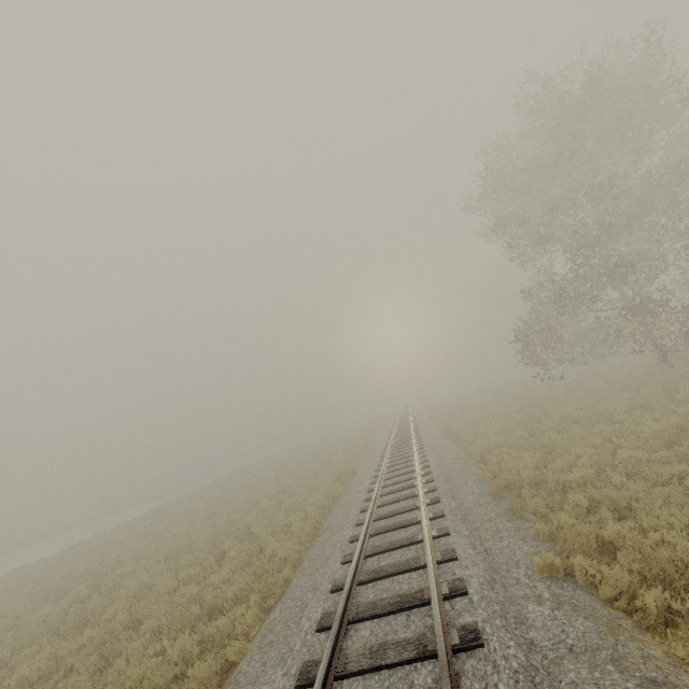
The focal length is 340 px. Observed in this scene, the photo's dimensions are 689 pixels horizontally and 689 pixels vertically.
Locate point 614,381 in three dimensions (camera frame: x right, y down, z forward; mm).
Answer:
(15253, 2101, 19484)

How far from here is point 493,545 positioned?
6668 millimetres

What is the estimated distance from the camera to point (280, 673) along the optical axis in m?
5.02

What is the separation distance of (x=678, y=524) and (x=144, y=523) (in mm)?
32726

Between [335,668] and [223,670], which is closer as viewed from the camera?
[335,668]

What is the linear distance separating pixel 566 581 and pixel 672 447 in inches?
252

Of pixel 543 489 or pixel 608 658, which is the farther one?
pixel 543 489

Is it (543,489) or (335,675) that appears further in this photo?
(543,489)

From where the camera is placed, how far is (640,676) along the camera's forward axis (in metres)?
3.43

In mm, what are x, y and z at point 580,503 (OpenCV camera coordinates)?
(5032, 3381, 7336)

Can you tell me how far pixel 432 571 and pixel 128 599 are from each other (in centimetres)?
1059

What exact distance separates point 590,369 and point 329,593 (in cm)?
2983

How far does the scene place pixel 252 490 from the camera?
24.6 metres

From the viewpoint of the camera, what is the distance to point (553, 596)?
4.82 m

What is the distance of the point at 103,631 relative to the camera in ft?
29.4

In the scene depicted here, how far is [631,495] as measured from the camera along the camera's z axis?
7.20 meters

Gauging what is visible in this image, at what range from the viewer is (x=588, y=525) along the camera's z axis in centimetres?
620

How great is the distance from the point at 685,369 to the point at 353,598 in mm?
21329

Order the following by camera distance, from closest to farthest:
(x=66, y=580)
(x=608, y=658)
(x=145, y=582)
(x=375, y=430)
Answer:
(x=608, y=658) < (x=145, y=582) < (x=66, y=580) < (x=375, y=430)

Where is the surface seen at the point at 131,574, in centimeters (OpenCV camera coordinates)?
(-852, 922, 1381)

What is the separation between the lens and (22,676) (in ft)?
25.8

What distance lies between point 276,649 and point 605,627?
4.84 meters

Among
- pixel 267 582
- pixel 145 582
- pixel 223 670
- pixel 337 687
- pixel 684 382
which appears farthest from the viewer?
pixel 684 382
